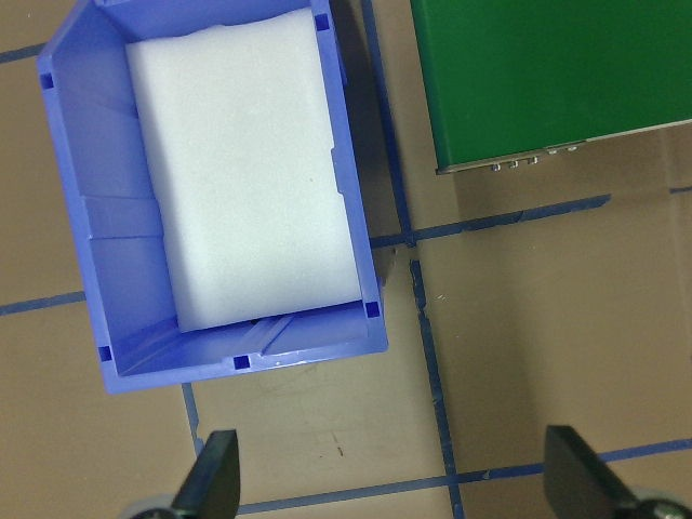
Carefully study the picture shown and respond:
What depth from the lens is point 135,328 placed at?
0.378 m

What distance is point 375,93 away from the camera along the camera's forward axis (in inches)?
17.76

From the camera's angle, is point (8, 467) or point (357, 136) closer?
point (357, 136)

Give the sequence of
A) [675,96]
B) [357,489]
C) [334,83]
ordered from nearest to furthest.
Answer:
[334,83], [675,96], [357,489]

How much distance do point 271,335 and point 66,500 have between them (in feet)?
1.077

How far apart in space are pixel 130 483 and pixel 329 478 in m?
0.203

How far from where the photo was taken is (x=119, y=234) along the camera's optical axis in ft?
1.231

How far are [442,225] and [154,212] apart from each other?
0.835 feet

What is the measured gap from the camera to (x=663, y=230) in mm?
442

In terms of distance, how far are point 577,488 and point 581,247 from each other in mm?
369

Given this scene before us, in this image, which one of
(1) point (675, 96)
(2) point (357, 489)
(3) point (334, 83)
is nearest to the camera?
(3) point (334, 83)

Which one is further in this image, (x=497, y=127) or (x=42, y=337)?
(x=42, y=337)

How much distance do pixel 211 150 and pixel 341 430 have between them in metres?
0.286

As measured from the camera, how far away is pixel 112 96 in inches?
15.80

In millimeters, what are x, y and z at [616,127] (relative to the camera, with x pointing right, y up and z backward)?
(198, 99, -372)

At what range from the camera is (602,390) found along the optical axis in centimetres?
45.9

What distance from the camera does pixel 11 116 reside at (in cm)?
48.0

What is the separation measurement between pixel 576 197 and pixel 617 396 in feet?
0.612

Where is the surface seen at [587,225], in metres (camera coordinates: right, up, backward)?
(0.212, 0.031, -0.447)

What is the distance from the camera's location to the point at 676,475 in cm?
46.0

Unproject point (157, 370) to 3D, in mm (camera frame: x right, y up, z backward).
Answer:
(-135, -77, -351)

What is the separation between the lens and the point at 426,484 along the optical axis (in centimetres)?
48.0

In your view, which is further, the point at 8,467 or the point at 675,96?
the point at 8,467
